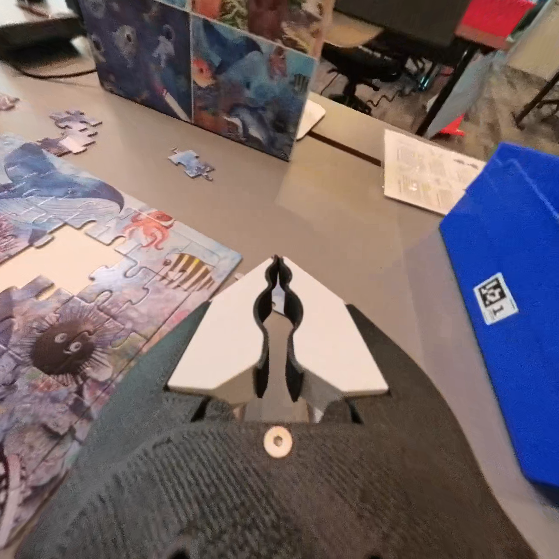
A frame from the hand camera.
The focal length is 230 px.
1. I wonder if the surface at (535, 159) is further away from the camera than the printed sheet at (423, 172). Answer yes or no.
no
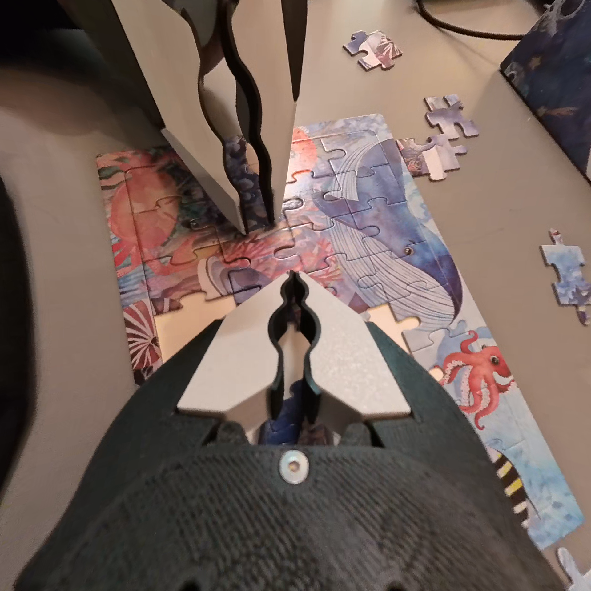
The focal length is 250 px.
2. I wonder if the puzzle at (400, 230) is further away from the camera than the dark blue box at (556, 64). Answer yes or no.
no
